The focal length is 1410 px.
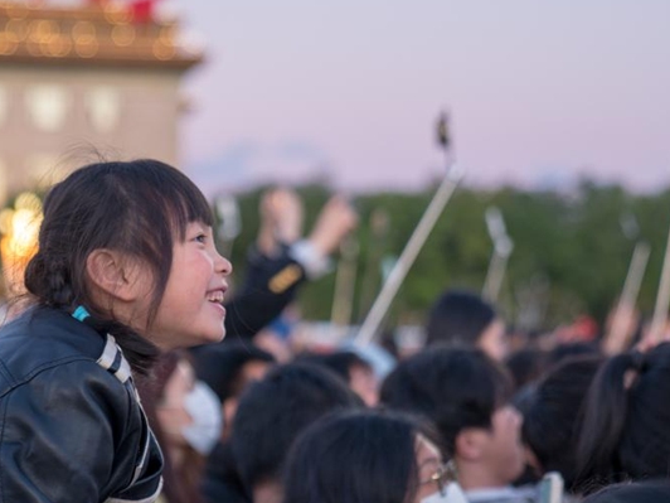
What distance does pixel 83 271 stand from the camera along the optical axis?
2.67 m

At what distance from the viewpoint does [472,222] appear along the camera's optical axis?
46.0 metres

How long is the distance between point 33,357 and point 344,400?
6.32ft

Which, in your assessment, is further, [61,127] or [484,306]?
[61,127]

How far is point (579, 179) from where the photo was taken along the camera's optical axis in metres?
50.7

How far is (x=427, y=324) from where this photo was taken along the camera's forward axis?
23.6 feet

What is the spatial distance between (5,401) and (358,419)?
1.19 metres

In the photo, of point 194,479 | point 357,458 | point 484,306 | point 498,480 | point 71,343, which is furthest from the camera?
point 484,306

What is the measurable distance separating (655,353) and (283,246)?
2.11m

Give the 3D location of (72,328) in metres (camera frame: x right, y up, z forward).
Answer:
(-0.47, -0.14, 2.52)

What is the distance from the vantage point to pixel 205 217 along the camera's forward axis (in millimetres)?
2772

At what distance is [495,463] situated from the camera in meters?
4.55

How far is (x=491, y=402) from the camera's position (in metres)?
4.55

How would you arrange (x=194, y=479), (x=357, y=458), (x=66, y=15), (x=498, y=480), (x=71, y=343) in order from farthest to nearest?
(x=66, y=15)
(x=194, y=479)
(x=498, y=480)
(x=357, y=458)
(x=71, y=343)

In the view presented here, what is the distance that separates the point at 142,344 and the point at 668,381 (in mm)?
1568

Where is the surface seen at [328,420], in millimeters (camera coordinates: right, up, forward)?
(-17, -402, 3348)

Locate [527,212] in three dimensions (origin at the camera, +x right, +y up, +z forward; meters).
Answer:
(6.58, 1.34, 48.35)

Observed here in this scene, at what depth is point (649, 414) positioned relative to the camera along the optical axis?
3.61 metres

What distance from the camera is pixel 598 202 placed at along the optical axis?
49.4 metres

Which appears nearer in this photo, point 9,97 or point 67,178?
point 67,178

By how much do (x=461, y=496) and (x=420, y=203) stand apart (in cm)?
4747

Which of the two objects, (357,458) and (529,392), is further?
(529,392)

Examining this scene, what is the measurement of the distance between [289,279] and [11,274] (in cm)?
221
